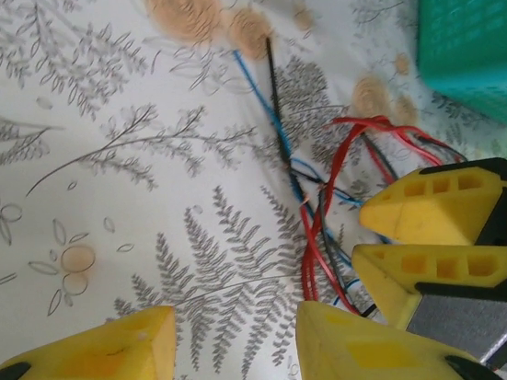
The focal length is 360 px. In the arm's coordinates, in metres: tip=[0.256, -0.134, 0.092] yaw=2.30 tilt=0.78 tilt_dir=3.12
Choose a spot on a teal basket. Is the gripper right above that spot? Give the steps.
Teal basket: at (470, 6)
Spot straight below the gripper: (137, 282)
Error right in the image ≈ 0.210 m
Error up in the image ≈ 0.169 m
Image right, in the arm's axes = (cos(yaw), sin(yaw)) = (cos(2.30), sin(2.30)) = (-0.666, 0.746)
Image up, in the arm's axes = (-sin(yaw), cos(yaw)) = (-0.746, -0.666)
Move = error right * image right + error up * image up = 0.210 * (-0.666, 0.746) + 0.169 * (-0.746, -0.666) = (-0.266, 0.044) m
Goal = tip + move = (0.256, -0.134) + (-0.266, 0.044) = (-0.010, -0.090) m
Distance to move = sqrt((-0.266)^2 + 0.044^2) = 0.270 m
Lined up (within 0.02 m)? 0.270 >= 0.02, so no
